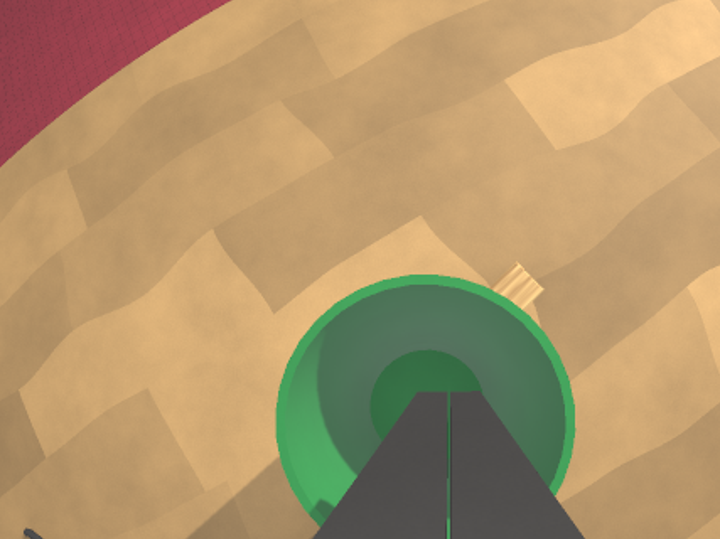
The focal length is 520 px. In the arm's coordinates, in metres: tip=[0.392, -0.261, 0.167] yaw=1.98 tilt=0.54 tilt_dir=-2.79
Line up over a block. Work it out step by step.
Block: at (516, 287)
Spot straight below the gripper: (440, 392)
Gap right in the image ~ 0.033 m
Gap up in the image ~ 0.047 m
Image right, in the arm's axes = (cos(yaw), sin(yaw)) = (cos(1.98), sin(1.98)) = (-0.398, 0.917)
Image up, in the arm's axes = (-sin(yaw), cos(yaw)) = (-0.917, -0.398)
Move = gap right * image right + gap up * image up = 0.033 * (-0.398, 0.917) + 0.047 * (-0.917, -0.398) = (-0.056, 0.012) m
Goal = tip + move = (0.392, -0.261) + (-0.056, 0.012) = (0.336, -0.249) m
Distance to move = sqrt((-0.056)**2 + 0.012**2) = 0.057 m
Already lined up (within 0.02 m)? 0.057 >= 0.02, so no
